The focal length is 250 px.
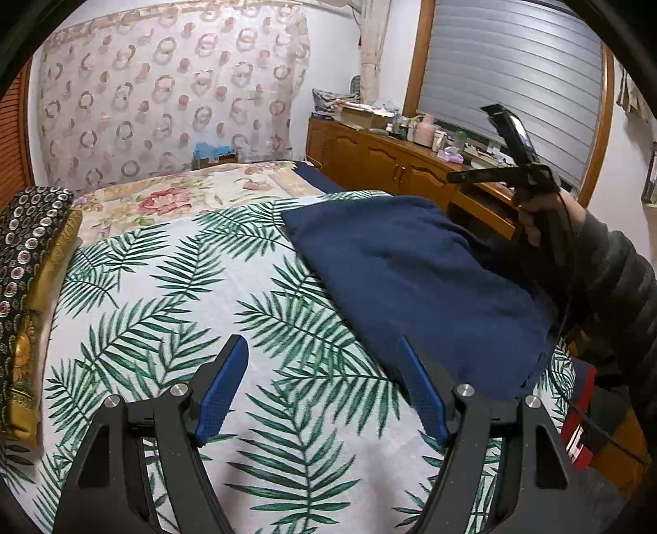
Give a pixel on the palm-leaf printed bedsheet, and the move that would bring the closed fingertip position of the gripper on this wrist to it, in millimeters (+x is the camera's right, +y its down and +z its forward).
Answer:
(172, 287), offset (-138, -25, 77)

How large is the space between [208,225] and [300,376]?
8.74 inches

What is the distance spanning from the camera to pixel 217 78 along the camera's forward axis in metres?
1.320

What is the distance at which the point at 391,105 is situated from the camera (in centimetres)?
160.4

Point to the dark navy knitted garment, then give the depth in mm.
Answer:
[415, 283], 249 mm

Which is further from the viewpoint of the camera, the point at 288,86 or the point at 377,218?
the point at 288,86

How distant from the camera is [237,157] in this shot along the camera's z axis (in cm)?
166.0

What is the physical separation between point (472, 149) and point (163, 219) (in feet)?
5.701

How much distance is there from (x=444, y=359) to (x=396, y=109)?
6.639 ft

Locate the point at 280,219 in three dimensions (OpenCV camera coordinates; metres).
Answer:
(-0.054, -0.075, 0.326)

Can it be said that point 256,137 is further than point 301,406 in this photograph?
Yes

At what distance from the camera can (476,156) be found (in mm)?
1264

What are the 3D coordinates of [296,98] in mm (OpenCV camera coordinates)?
(-213, -1505, 1753)

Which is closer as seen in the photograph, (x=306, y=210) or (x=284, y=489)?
(x=284, y=489)

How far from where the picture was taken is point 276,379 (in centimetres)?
16.4

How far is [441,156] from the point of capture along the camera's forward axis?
48.75 inches

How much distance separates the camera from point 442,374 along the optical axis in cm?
8.1

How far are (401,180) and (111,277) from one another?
154.5cm

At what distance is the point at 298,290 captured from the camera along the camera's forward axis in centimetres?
23.5
